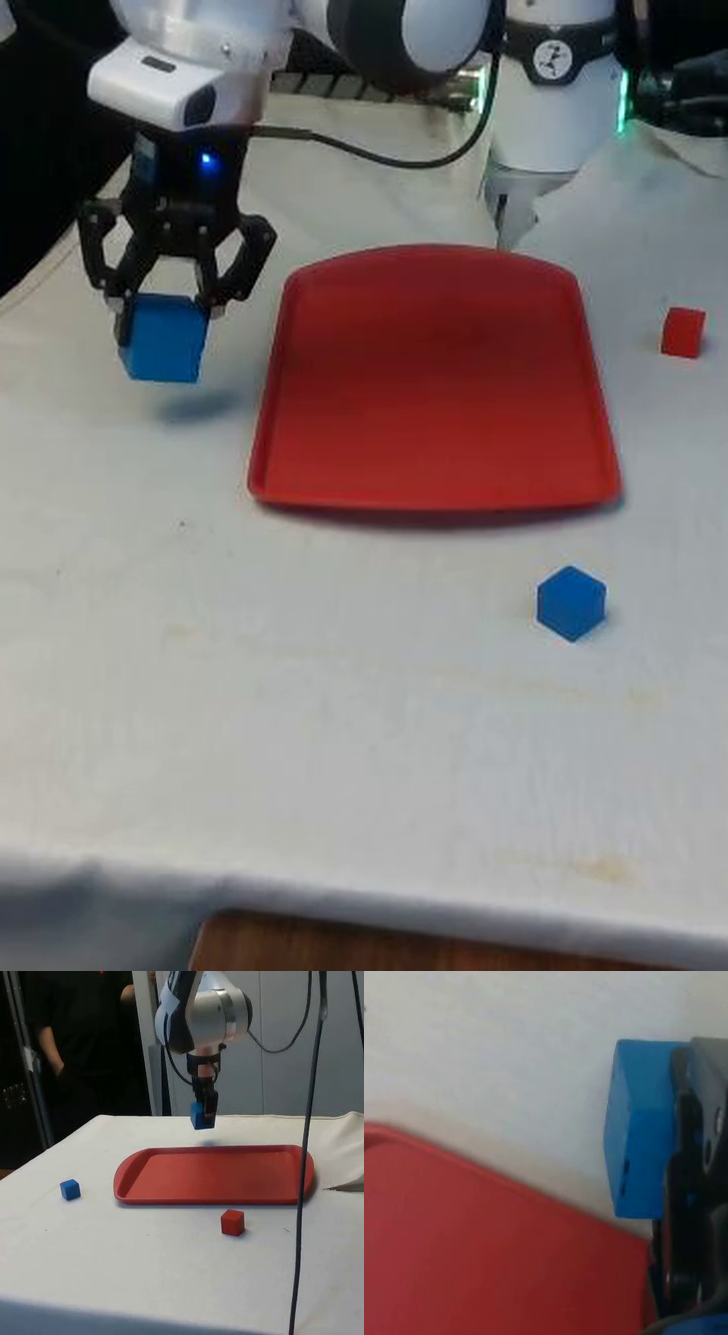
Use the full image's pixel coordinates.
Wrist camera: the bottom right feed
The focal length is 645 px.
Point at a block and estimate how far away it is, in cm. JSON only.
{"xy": [638, 1142], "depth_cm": 23.7}
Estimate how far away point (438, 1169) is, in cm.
32.0
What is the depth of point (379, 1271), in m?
0.344
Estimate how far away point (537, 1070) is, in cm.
30.1
